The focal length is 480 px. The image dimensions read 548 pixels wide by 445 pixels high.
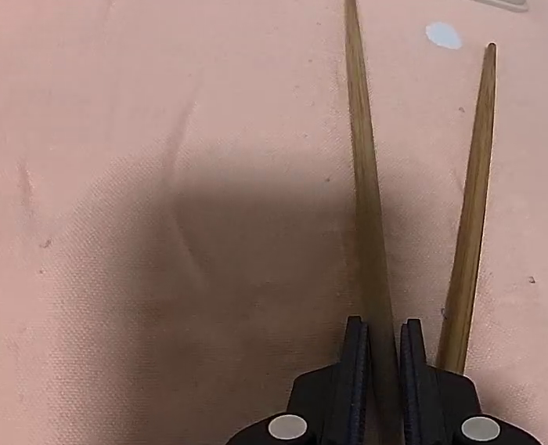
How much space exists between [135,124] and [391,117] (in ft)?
0.301

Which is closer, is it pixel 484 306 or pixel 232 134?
pixel 484 306

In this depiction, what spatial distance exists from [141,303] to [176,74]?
0.086m

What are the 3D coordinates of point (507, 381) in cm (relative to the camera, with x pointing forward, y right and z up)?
(12.3, 6.6, -4.7)

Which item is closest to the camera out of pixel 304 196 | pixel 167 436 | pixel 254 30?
pixel 167 436

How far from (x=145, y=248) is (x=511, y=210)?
0.123 m

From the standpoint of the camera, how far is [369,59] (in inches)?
7.43

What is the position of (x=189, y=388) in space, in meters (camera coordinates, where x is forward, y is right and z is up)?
(0.113, -0.022, -0.040)

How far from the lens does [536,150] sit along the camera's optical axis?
0.579 feet

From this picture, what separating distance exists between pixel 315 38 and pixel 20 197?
0.130 metres

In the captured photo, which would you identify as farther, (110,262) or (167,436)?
(110,262)

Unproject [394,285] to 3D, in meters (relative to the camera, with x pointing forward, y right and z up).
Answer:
(0.134, 0.034, -0.018)

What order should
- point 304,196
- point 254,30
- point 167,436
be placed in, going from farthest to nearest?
point 254,30
point 304,196
point 167,436

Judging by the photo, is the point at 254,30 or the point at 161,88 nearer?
the point at 161,88

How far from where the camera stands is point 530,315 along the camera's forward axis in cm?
13.5

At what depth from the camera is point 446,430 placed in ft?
0.246

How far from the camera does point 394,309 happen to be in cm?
13.1

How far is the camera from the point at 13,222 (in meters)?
0.129

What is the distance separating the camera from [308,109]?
16.8 centimetres

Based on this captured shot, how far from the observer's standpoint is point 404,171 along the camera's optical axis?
159 millimetres

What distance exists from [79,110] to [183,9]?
68 millimetres

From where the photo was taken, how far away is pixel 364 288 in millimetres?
133

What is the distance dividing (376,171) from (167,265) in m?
0.075
